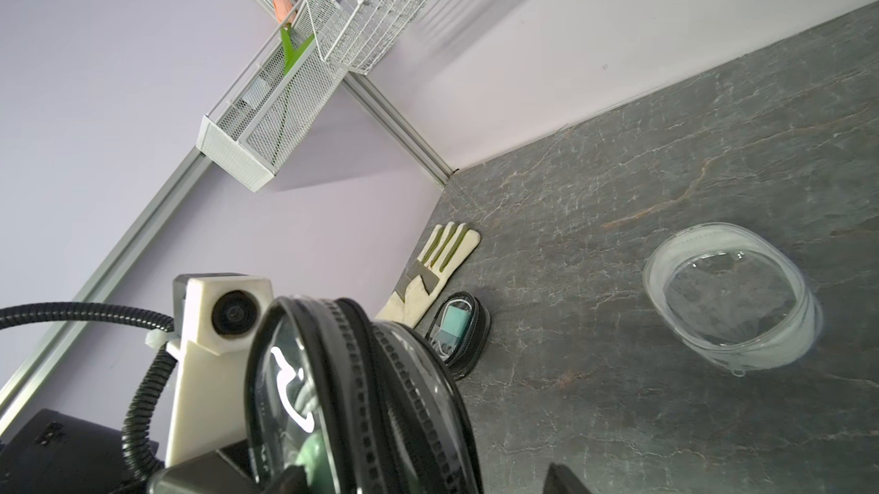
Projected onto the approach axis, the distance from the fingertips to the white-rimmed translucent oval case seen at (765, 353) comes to 11.4 centimetres.
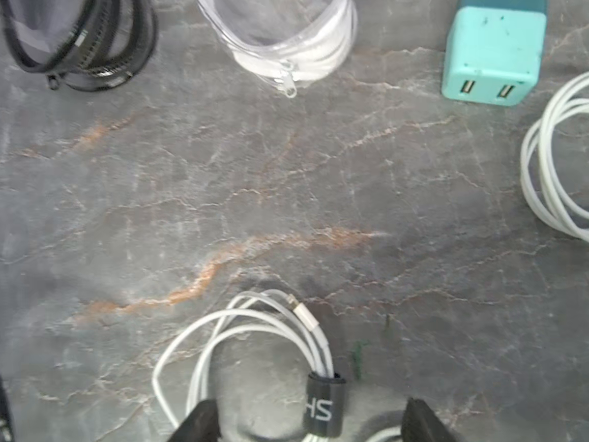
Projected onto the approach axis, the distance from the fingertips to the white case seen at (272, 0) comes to 19.0 centimetres.
